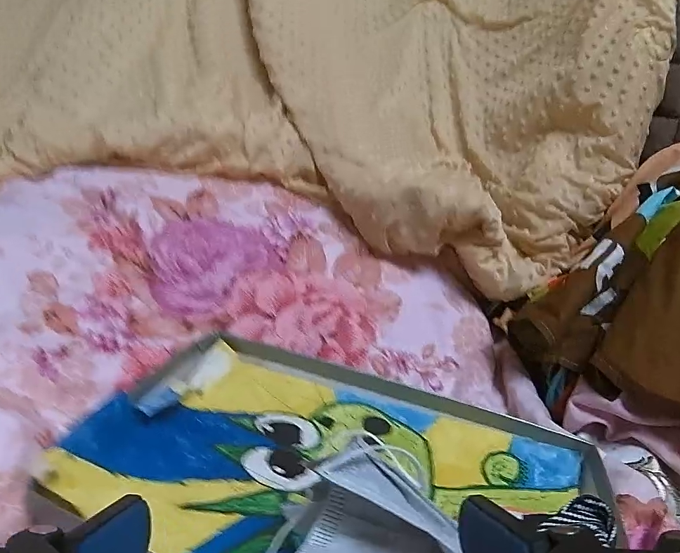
* **the spot at pixel (514, 232) camera depth:** 23.8 in.
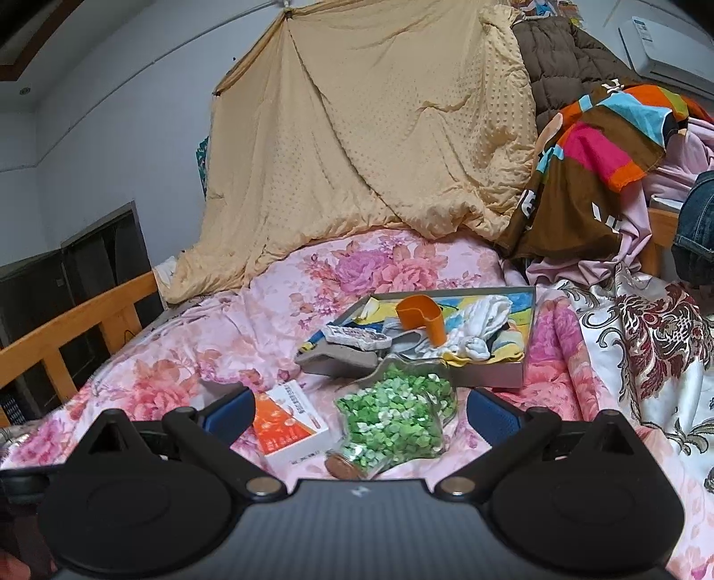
* **the spot at pixel (483, 349) camera depth:** 13.9 in.
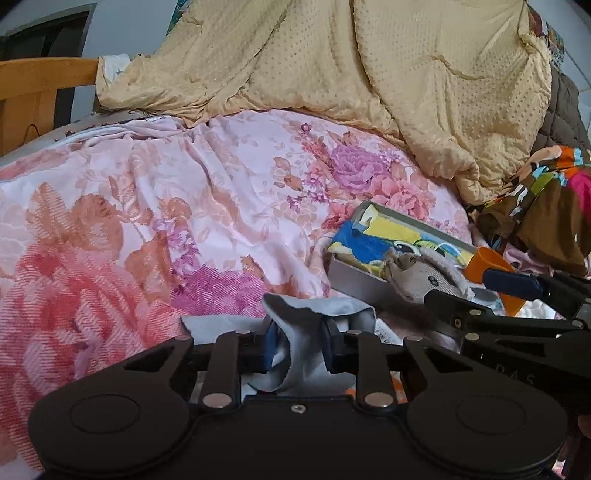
* **the spot at pixel (299, 82) camera depth:** 22.2 in.
